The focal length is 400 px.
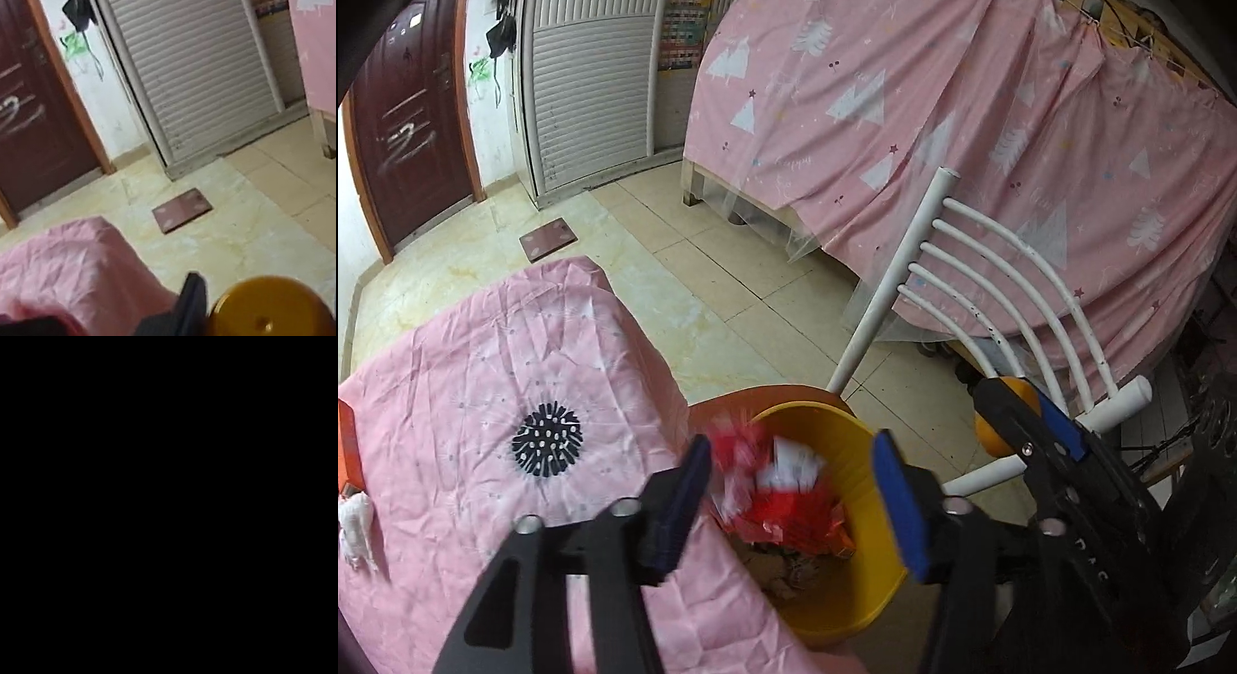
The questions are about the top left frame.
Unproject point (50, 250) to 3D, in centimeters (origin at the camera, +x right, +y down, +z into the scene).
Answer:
(-12.2, 8.0, 38.5)

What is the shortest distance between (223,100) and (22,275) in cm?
189.9

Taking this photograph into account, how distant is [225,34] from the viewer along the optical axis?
2.033m

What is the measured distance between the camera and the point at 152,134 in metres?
2.138

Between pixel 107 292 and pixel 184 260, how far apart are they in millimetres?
1278

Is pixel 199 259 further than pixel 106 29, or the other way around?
pixel 106 29

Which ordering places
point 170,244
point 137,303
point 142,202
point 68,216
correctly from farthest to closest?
point 68,216
point 142,202
point 170,244
point 137,303

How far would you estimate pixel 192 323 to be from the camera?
0.315ft

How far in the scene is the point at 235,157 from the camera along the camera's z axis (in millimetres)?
2169

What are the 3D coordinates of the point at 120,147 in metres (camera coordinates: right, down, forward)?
(-0.336, -0.140, 2.767)

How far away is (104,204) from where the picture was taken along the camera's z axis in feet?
7.732

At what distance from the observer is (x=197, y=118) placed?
2159mm

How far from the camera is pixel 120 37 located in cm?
192.2

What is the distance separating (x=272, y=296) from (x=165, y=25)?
6.579 feet

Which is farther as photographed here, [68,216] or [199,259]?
[68,216]

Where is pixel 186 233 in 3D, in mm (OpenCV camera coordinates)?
(76, 283, 1728)

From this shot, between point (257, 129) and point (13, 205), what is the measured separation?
70.03 inches

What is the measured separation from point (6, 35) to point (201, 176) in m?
1.613

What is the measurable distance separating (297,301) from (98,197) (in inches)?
96.75

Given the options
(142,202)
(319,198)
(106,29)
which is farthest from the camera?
(142,202)

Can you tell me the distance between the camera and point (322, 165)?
173.0 centimetres

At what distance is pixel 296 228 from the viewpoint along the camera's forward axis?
143.8 cm

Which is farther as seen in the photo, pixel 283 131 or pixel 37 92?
pixel 37 92
